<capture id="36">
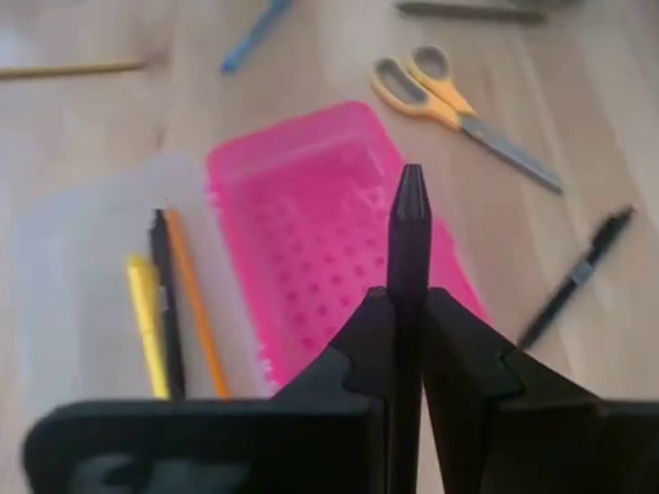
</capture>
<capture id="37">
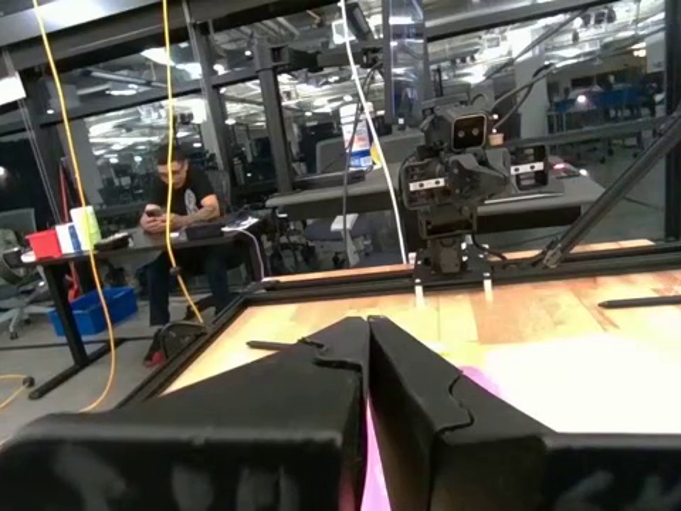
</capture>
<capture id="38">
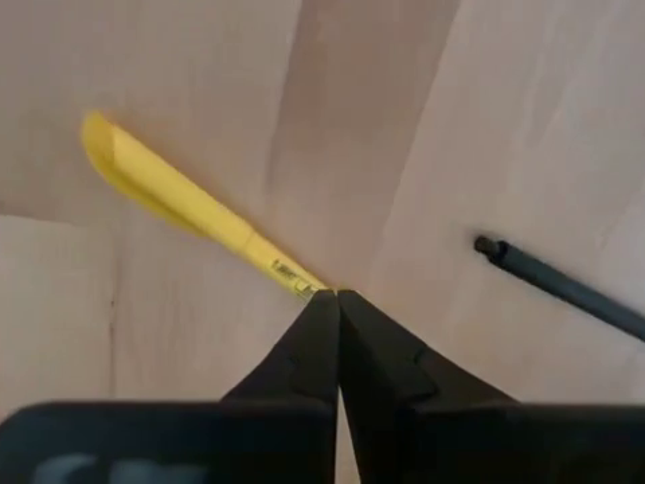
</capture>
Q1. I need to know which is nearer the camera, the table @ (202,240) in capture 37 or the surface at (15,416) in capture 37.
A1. Looks like the table @ (202,240) in capture 37.

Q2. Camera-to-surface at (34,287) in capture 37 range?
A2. It's about 3897 mm away.

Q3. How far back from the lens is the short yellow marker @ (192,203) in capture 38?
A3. The camera is 131 mm from the short yellow marker @ (192,203) in capture 38.

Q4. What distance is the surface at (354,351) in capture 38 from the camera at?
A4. Somewhere near 76 mm.

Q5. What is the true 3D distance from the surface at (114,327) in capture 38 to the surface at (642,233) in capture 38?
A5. roughly 208 mm

